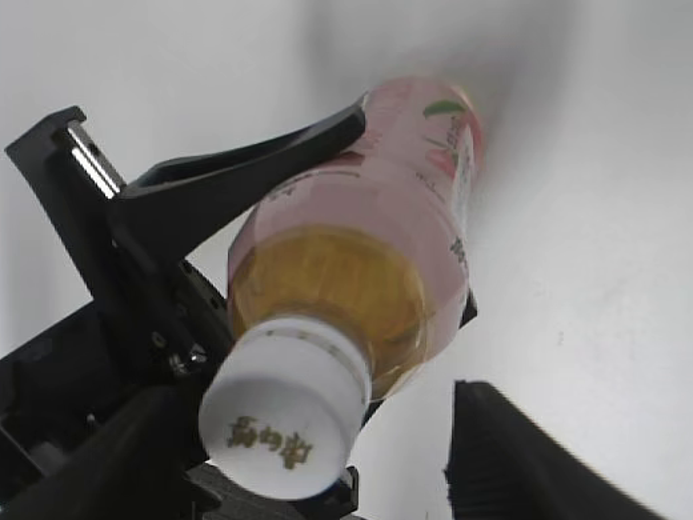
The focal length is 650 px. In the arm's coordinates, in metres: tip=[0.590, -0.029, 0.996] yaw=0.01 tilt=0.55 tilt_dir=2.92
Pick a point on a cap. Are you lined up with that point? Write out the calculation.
Cap: at (284, 406)
Going straight down, the gripper lands at: (315, 433)
Gap right in the image ≈ 0.004 m
Gap up in the image ≈ 0.013 m
Image right, in the arm's axes = (cos(yaw), sin(yaw)) = (cos(0.01), sin(0.01)) = (1.000, 0.010)
Image up, in the arm's axes = (-sin(yaw), cos(yaw)) = (-0.010, 1.000)
Move = gap right · image right + gap up · image up = 0.004 · (1.000, 0.010) + 0.013 · (-0.010, 1.000) = (0.004, 0.013) m
Goal = tip + move = (0.590, -0.029) + (0.004, 0.013) = (0.594, -0.016) m
Distance to move = √(0.004² + 0.013²) = 0.014 m
Lined up (within 0.02 m)? 0.014 < 0.02, so yes
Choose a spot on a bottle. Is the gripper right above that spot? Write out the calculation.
Bottle: at (349, 276)
Going straight down, the gripper lands at: (315, 433)
Gap right in the image ≈ -0.001 m
Gap up in the image ≈ 0.026 m
Image right, in the arm's axes = (cos(yaw), sin(yaw)) = (cos(0.01), sin(0.01)) = (1.000, 0.010)
Image up, in the arm's axes = (-sin(yaw), cos(yaw)) = (-0.010, 1.000)
Move = gap right · image right + gap up · image up = -0.001 · (1.000, 0.010) + 0.026 · (-0.010, 1.000) = (-0.001, 0.026) m
Goal = tip + move = (0.590, -0.029) + (-0.001, 0.026) = (0.589, -0.003) m
Distance to move = √((-0.001)² + 0.026²) = 0.026 m
Lined up (within 0.02 m)? 0.026 ≥ 0.02, so no
